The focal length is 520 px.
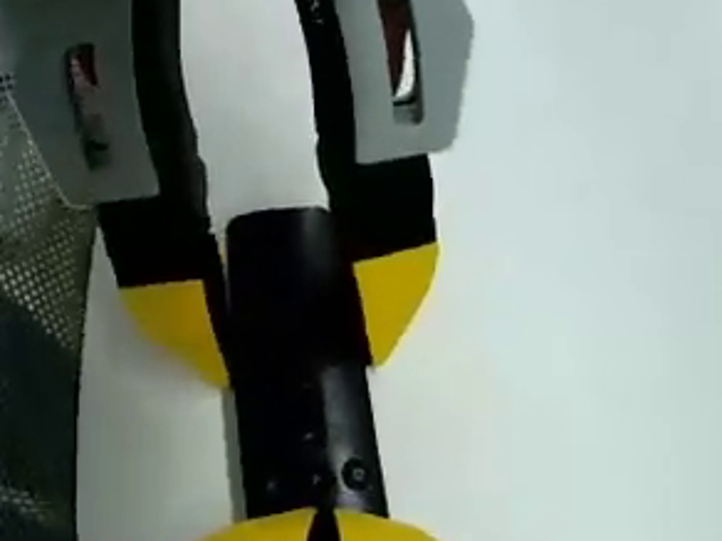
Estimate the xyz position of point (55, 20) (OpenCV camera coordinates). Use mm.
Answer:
(-58, -48, 79)

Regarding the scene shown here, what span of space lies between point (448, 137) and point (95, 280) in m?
0.13

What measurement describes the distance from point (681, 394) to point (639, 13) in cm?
23.6

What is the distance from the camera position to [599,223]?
7.59 inches

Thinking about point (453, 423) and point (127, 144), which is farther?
point (453, 423)

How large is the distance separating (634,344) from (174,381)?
0.16 m

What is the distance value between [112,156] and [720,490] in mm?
219

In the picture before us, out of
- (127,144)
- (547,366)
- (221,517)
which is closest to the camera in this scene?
(127,144)

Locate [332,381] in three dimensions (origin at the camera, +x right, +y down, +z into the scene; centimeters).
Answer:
(-0.8, 3.3, 15.1)

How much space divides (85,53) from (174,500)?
0.13 m

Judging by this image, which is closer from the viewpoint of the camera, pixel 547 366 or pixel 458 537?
pixel 458 537

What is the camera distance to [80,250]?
0.585 ft

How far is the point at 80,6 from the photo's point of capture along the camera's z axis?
0.08 meters

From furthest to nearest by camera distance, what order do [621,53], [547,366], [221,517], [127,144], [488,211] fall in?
1. [621,53]
2. [488,211]
3. [547,366]
4. [221,517]
5. [127,144]

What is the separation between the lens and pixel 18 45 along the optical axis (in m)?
0.08

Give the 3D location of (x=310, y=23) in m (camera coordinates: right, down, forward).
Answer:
(-0.010, -0.051, 0.098)

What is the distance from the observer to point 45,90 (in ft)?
0.29

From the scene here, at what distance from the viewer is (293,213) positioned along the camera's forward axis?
0.579ft

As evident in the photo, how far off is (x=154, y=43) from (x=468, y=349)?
0.425ft

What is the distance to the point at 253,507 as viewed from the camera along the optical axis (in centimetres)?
13.4

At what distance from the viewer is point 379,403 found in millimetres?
159

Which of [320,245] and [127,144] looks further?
[320,245]

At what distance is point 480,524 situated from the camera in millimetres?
143
